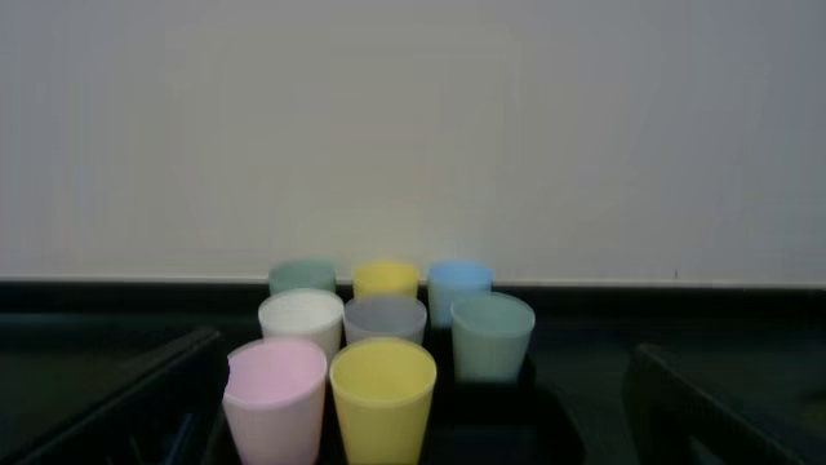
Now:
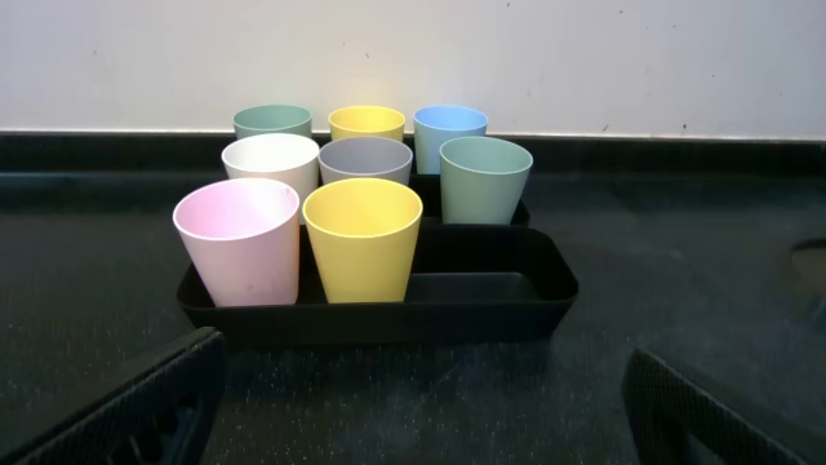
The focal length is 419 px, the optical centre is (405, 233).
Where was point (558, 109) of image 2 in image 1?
[556, 260]
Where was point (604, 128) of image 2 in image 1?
[601, 277]
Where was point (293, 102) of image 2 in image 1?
[319, 256]
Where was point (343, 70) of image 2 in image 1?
[365, 229]
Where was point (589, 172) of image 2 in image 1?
[591, 317]
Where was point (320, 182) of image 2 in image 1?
[343, 338]
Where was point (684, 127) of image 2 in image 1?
[676, 274]
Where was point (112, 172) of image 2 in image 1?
[152, 317]
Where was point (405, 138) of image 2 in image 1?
[420, 290]
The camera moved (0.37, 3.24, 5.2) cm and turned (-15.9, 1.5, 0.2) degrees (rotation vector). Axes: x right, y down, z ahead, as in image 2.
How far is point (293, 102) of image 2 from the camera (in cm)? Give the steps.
In image 1: (319, 256)
Lens distortion: small
Without the rotation = (319, 256) rotated by (15.9, -1.5, -0.2) degrees = (305, 138)
Shift in y = 138 - 102 = 36 px
Pixels from centre = 138 - 233 = -95 px
Depth = (focal length * move down - pixels from centre * move ahead) / shift = (419 * 3.24 - (-95) * 5.2) / 36 = (1357.56 - (-494)) / 36 = 1851.56 / 36 = 51.4 cm
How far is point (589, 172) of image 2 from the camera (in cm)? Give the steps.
In image 1: (591, 317)
Lens distortion: small
Without the rotation = (591, 317) rotated by (15.9, -1.5, -0.2) degrees = (575, 199)
Shift in y = 199 - 172 = 27 px
Pixels from centre = 199 - 233 = -34 px
Depth = (focal length * move down - pixels from centre * move ahead) / shift = (419 * 3.24 - (-34) * 5.2) / 27 = (1357.56 - (-176.8)) / 27 = 1534.36 / 27 = 56.8 cm
